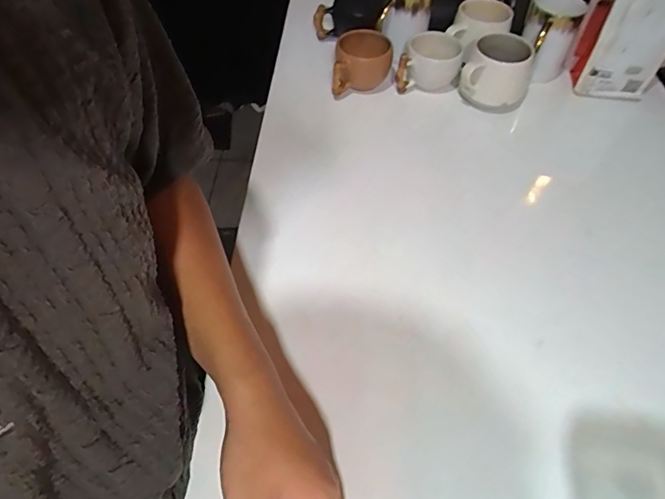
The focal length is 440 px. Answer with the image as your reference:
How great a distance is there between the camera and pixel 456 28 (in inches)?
25.44

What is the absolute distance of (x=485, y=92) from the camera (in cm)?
61.2

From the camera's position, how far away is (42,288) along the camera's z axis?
179mm

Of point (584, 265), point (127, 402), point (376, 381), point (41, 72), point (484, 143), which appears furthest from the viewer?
point (584, 265)

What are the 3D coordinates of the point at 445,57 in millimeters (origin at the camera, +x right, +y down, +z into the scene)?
(159, -271, 628)

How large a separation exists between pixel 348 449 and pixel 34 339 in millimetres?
268

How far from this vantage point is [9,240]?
0.539 feet

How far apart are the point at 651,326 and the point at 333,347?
0.646m

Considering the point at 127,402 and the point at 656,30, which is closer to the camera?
the point at 127,402

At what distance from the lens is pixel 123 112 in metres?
0.240

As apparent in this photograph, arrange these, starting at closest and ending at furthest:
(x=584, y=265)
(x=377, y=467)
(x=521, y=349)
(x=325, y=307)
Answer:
1. (x=377, y=467)
2. (x=325, y=307)
3. (x=584, y=265)
4. (x=521, y=349)

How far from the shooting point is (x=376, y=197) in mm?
1015

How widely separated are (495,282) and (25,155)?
95.5cm

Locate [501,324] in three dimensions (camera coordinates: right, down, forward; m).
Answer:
(0.364, 0.161, 0.961)

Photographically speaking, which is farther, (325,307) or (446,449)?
(325,307)

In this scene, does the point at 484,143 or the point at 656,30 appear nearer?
the point at 656,30

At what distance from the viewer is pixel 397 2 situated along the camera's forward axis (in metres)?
0.642

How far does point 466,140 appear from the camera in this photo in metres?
0.760

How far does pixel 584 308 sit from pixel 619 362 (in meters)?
0.113

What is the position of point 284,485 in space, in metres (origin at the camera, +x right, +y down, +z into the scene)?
(-0.029, 0.143, 0.269)

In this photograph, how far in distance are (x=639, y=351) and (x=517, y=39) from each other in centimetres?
58.6

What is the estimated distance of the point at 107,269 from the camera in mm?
209

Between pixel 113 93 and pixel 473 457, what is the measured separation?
36.6 cm
